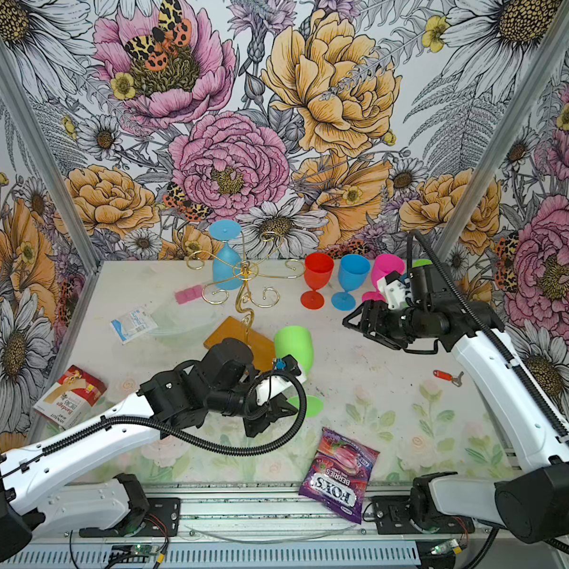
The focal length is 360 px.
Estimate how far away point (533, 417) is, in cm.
43.4
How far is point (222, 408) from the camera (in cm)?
57.6
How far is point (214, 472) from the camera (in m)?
0.82
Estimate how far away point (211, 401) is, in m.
0.56
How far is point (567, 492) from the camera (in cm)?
38.7
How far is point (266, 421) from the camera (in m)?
0.59
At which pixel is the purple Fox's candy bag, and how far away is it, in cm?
(337, 477), 78.6 cm
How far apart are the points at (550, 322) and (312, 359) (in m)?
0.56
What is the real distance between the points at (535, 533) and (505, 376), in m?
0.18
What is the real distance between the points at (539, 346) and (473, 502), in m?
0.49
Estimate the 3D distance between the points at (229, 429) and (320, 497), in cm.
25.2
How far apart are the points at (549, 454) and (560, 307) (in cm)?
53.4
